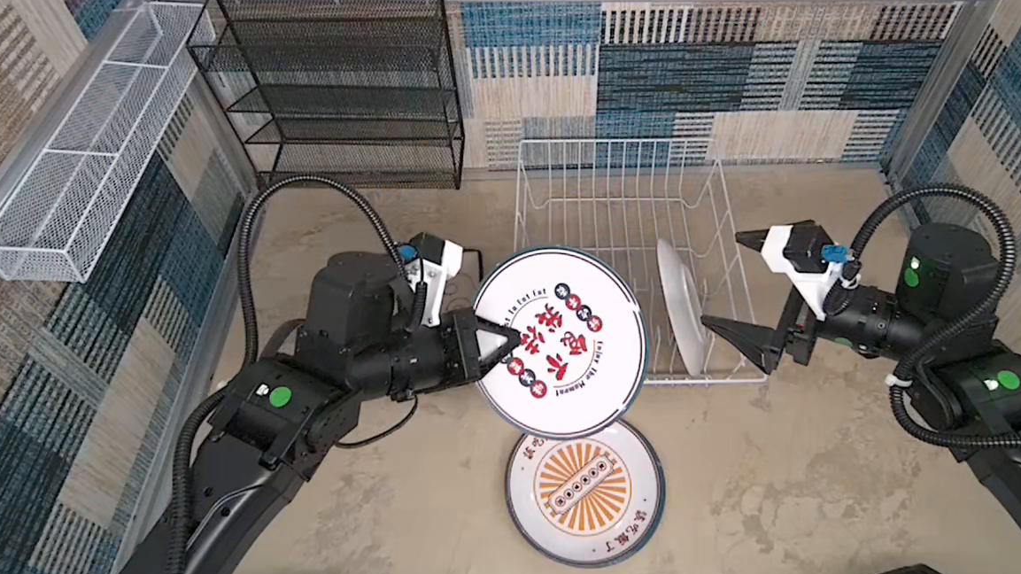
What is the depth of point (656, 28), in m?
1.053
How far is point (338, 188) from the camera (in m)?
0.604
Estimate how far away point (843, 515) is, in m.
0.850
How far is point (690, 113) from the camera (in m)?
1.183
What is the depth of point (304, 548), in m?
0.833
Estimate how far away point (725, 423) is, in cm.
93.2
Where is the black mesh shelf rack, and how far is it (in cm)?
(324, 89), 111.7 cm
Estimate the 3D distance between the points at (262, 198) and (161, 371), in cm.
55.4
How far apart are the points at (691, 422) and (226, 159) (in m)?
0.896
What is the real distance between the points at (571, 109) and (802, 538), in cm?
73.2
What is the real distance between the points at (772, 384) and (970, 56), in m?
0.605
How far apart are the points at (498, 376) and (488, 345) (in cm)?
3.3
